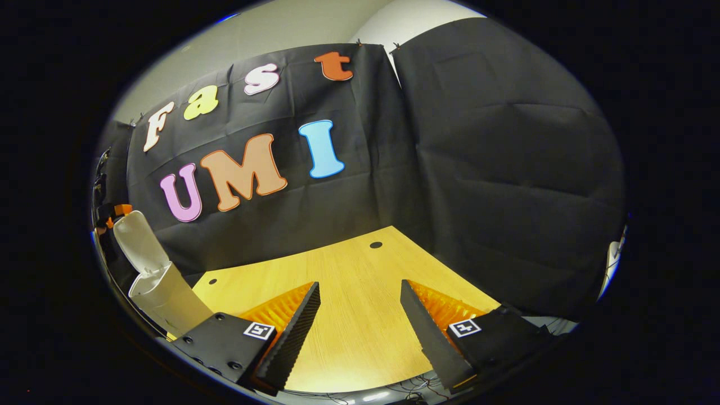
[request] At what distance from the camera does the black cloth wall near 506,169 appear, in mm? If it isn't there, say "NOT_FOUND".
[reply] 452 millimetres
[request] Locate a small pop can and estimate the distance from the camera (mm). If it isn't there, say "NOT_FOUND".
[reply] NOT_FOUND
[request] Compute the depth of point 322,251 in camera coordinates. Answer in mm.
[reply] 815 millimetres
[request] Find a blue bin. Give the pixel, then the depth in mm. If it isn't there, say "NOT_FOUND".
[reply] NOT_FOUND
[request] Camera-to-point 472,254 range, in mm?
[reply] 740 millimetres
